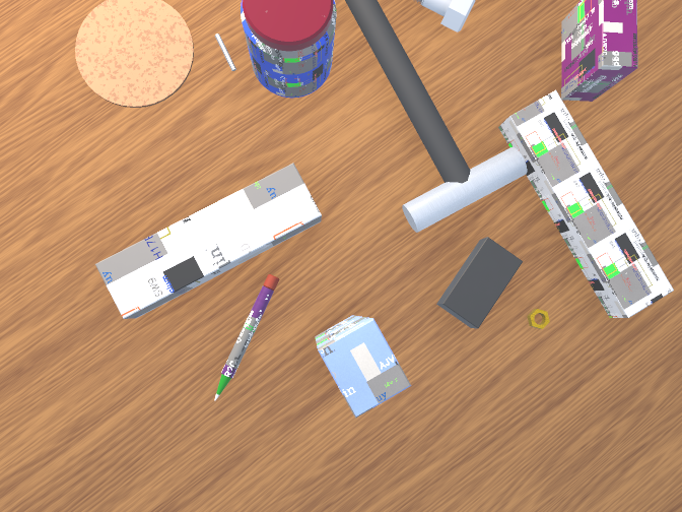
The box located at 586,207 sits 572 millimeters from the camera.
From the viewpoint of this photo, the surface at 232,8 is 610 millimeters away.
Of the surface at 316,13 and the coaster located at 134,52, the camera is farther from the coaster located at 134,52.
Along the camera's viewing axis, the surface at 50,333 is 581 millimeters out.
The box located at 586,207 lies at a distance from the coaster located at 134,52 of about 411 millimeters.
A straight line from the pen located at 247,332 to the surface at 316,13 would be 261 millimeters long.
